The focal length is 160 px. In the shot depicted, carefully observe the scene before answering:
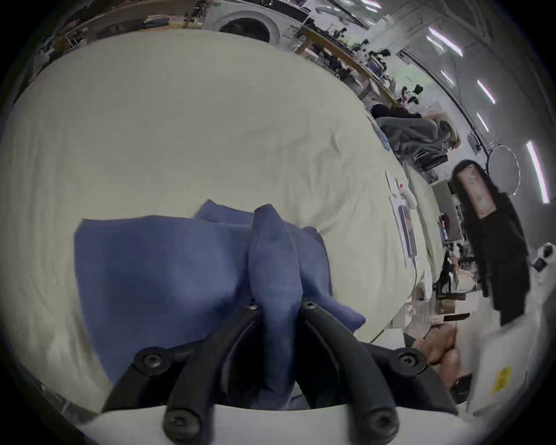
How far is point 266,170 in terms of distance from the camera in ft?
0.700

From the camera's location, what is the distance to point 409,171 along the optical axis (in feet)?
4.001

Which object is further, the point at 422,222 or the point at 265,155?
the point at 422,222

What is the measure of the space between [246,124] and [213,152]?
0.081m

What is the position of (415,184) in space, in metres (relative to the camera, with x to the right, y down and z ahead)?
(1.352, -0.383, 1.227)

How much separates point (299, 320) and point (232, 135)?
0.226 meters

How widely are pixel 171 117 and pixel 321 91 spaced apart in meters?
0.512

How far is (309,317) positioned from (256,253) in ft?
0.165

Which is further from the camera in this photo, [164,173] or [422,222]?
[422,222]

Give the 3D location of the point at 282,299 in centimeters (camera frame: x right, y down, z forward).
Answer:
(0.2, 4.3, 8.7)

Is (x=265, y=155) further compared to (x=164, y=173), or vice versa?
(x=265, y=155)

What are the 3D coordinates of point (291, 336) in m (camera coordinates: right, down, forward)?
(0.007, 0.062, 0.076)

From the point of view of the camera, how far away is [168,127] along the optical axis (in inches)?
6.27

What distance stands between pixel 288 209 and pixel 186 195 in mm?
124

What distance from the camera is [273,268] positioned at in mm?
95

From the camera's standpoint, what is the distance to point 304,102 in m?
0.335

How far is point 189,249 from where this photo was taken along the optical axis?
111 millimetres

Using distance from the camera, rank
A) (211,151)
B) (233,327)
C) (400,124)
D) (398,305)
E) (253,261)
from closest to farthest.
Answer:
(233,327)
(253,261)
(211,151)
(398,305)
(400,124)

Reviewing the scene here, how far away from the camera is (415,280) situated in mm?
375

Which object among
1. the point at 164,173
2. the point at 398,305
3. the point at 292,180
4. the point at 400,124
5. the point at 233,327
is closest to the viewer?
the point at 233,327

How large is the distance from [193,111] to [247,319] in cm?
26.2

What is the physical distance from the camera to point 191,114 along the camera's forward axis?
18.0 centimetres

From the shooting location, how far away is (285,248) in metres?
0.103
